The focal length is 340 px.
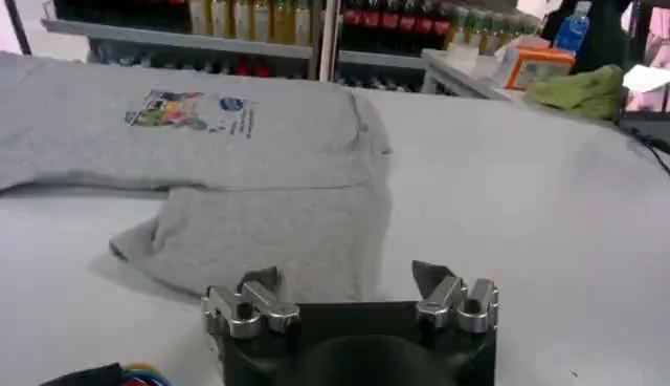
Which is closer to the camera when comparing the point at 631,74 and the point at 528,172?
the point at 528,172

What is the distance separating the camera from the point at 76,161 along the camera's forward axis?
0.313 metres

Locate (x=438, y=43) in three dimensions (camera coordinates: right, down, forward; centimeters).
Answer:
(41.1, -62.5, 138.3)

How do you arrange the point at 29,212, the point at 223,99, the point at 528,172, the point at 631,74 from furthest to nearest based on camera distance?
1. the point at 631,74
2. the point at 223,99
3. the point at 528,172
4. the point at 29,212

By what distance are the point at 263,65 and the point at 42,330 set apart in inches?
54.39

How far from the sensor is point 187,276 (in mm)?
226

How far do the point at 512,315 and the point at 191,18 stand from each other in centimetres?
135.5

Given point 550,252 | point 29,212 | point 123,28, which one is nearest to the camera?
point 29,212

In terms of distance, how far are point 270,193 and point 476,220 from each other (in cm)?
19.7

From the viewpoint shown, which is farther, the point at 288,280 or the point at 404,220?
the point at 404,220

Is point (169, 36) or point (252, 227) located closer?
point (252, 227)

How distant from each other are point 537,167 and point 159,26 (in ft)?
4.149

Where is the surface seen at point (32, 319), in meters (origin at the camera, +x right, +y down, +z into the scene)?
(-0.174, 0.069, 0.193)

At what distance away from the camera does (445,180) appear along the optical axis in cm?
38.3

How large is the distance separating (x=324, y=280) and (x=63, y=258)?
0.178 meters

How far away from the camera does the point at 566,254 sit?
0.985 ft

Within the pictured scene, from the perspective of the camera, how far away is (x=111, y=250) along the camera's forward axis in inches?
9.47

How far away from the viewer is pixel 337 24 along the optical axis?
1151 mm

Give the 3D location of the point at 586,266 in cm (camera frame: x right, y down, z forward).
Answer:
(21.3, 5.9, 28.8)

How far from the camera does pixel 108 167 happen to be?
0.310 metres

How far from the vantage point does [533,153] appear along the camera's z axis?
1.603ft

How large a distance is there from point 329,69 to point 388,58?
26.5 cm

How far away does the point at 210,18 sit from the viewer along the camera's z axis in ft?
3.900
